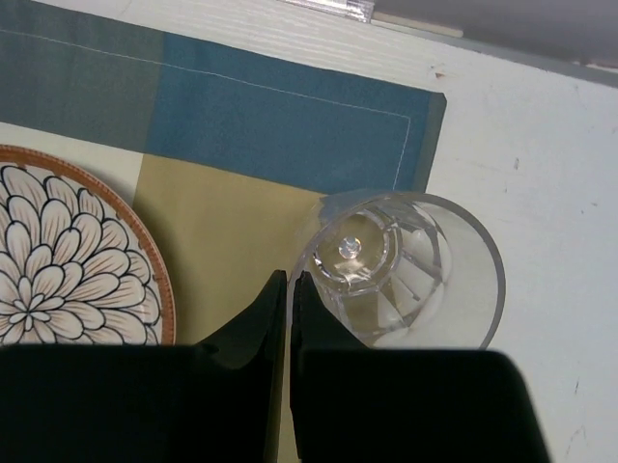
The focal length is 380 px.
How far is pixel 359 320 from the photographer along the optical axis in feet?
0.82

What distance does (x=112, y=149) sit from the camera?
24.3 centimetres

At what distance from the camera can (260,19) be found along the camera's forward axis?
245 millimetres

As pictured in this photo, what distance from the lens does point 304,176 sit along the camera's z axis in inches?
9.80

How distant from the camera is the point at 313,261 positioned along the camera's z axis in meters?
0.25

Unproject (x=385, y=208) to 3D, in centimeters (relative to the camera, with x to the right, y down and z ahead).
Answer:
(5.0, -1.9, 24.6)

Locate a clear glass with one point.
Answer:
(415,270)

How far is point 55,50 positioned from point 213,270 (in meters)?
0.17

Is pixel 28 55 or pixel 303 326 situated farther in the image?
pixel 28 55

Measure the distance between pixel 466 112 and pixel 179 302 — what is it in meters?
0.23

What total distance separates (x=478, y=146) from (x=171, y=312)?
22.5cm

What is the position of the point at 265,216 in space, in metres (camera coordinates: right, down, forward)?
(-0.029, -0.014, 0.249)

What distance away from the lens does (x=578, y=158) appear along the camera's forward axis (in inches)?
10.17

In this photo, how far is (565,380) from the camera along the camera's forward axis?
0.27 meters

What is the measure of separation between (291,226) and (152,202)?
3.61 inches

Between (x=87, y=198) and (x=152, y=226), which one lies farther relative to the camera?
(x=152, y=226)

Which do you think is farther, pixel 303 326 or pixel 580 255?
pixel 580 255

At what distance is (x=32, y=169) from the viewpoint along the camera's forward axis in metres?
0.22
